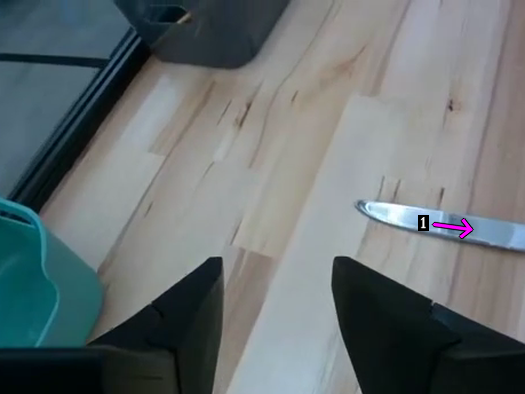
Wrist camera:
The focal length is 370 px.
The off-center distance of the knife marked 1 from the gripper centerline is 12 cm to the right.
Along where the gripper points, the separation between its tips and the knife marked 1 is 10 cm.
